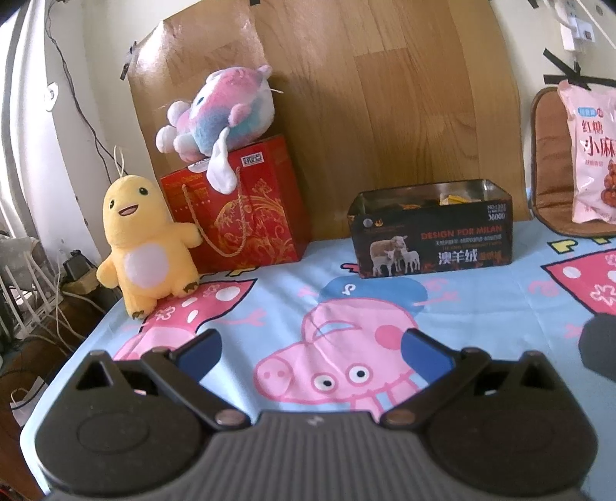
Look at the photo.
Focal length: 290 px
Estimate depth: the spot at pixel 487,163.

40.0 centimetres

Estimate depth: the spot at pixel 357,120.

42.0 centimetres

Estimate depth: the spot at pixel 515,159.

37.9 centimetres

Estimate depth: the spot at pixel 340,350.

25.4 centimetres

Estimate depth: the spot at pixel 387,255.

33.0 centimetres

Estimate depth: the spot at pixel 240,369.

25.7 centimetres

